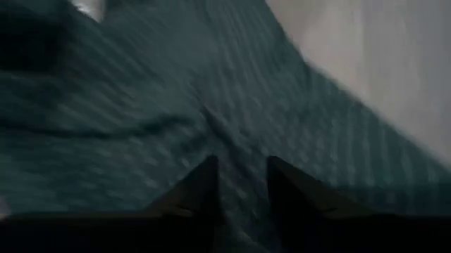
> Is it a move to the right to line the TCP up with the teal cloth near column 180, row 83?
no
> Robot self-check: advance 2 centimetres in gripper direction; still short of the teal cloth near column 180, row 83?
yes
